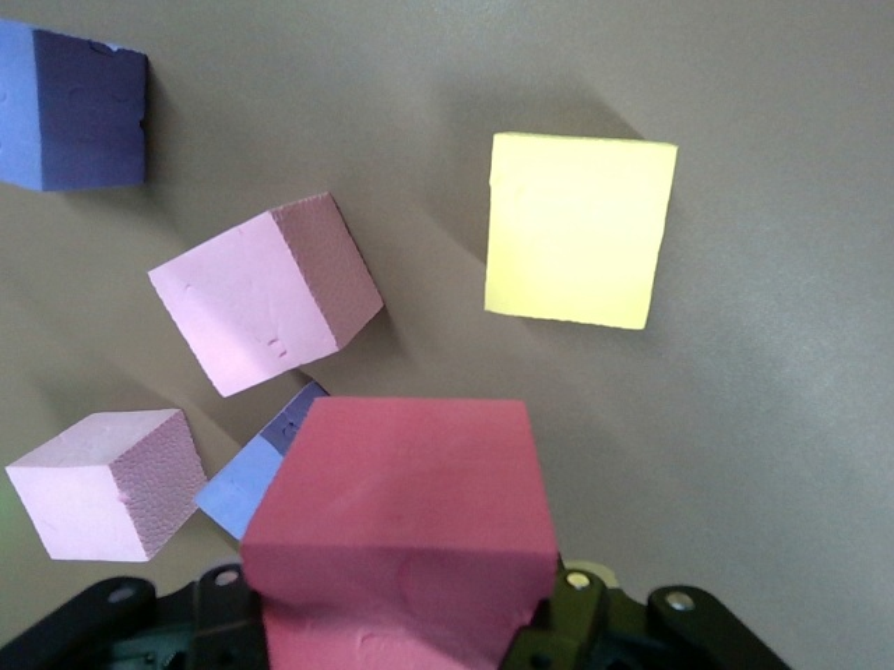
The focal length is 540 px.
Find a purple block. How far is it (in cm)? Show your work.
Pixel: (73, 91)
Opposite edges: (73, 36), (73, 189)
Size in pixels = 189 − 36 = 153 px
Physical size ≈ 5.9 cm
Depth = focal length × physical size ÷ size in pixels = 540 × 5.9 ÷ 153 = 20.8 cm
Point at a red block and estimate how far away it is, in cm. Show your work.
Pixel: (401, 517)
Opposite edges: (281, 468), (557, 550)
Size in pixels = √((557 − 281)² + (550 − 468)²) = 288 px
Physical size ≈ 6.4 cm
Depth = focal length × physical size ÷ size in pixels = 540 × 6.4 ÷ 288 = 12.0 cm
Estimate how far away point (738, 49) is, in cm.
20.8
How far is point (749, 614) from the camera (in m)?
0.298
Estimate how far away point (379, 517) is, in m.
0.110
